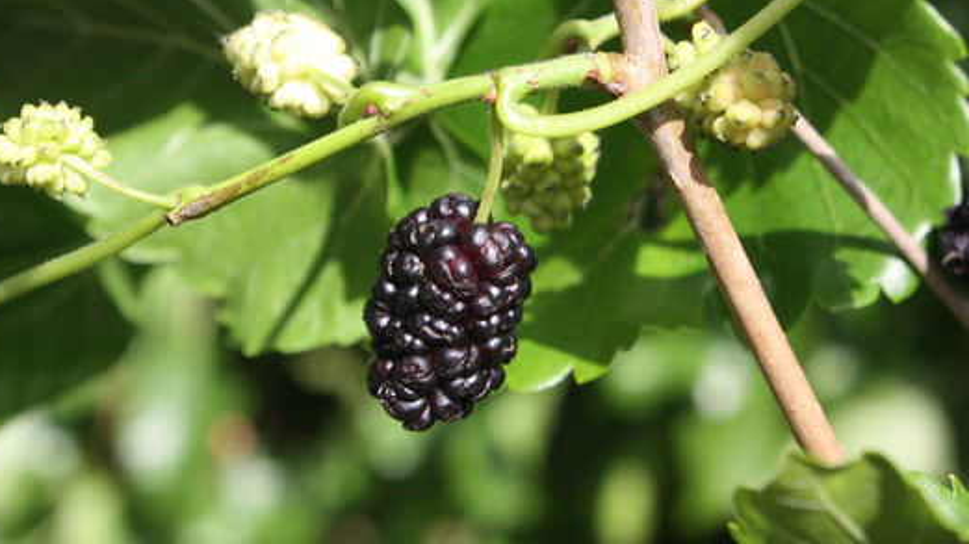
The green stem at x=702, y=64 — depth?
18 cm
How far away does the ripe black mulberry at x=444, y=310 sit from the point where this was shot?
19 cm
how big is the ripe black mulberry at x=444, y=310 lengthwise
2 cm
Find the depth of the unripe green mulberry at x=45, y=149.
19 cm
